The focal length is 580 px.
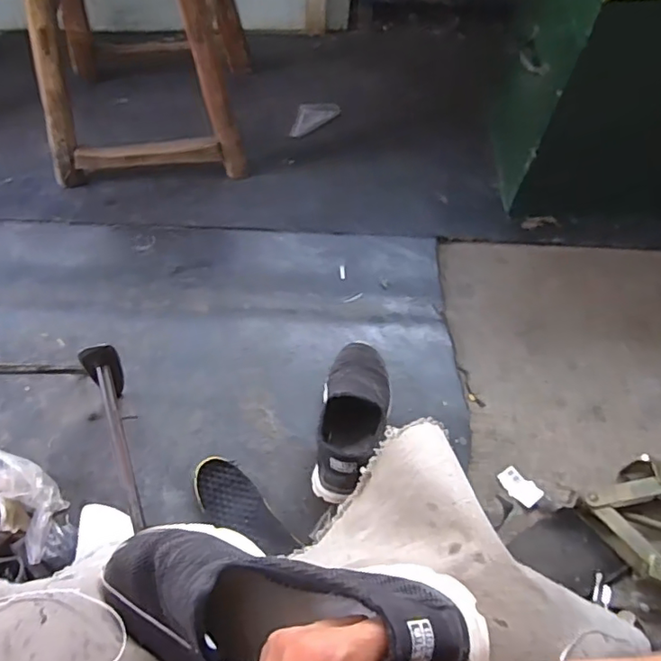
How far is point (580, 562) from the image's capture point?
2.587 feet

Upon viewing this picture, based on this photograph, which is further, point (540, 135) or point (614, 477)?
point (540, 135)

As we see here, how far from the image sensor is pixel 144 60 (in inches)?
49.07

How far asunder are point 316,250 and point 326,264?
0.034 meters

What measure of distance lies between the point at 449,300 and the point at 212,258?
41.6 cm

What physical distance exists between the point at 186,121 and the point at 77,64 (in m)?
0.265

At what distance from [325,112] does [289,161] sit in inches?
4.79

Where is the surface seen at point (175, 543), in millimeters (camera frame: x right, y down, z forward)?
(-105, 144, 363)

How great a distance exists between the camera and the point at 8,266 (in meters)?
0.978

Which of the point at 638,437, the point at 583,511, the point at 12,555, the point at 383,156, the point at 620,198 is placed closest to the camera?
the point at 12,555

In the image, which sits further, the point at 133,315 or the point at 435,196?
the point at 435,196

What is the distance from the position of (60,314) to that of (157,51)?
2.098ft

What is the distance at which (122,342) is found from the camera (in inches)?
35.51

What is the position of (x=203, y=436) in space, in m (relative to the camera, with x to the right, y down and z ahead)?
(-0.192, 0.159, 0.833)

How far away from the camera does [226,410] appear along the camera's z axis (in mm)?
865

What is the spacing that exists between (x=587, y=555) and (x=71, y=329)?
840mm

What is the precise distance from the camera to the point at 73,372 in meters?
0.820

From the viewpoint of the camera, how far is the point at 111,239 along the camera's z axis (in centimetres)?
102.8

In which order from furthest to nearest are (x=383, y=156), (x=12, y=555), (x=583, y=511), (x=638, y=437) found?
(x=383, y=156) → (x=638, y=437) → (x=583, y=511) → (x=12, y=555)

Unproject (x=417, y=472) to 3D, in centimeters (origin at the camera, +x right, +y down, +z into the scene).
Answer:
(6.7, 11.3, 45.5)

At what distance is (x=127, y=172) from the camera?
3.604ft

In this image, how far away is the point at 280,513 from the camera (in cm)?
77.7

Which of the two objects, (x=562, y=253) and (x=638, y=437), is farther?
(x=562, y=253)
